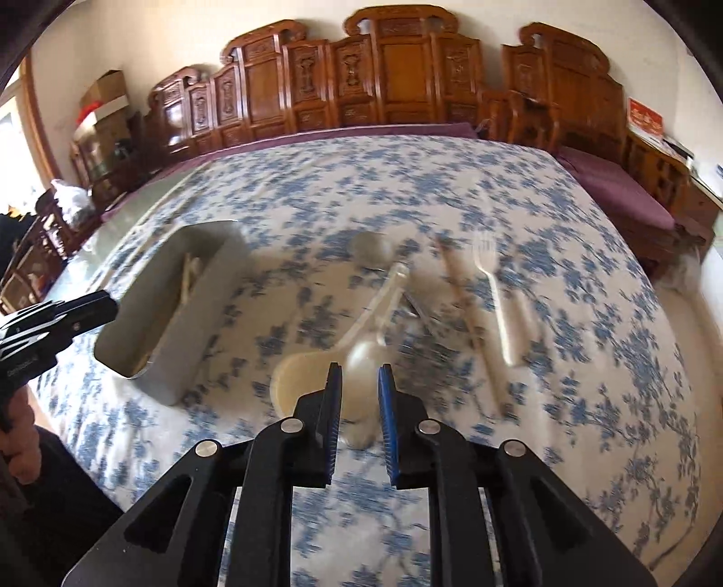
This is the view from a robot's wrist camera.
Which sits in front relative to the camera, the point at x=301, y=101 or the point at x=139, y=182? the point at x=301, y=101
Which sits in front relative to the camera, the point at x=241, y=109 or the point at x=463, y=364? the point at x=463, y=364
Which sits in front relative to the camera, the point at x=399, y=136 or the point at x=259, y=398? the point at x=259, y=398
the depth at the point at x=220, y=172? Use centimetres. 58.9 cm
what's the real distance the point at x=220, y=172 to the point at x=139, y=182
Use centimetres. 133.6 cm
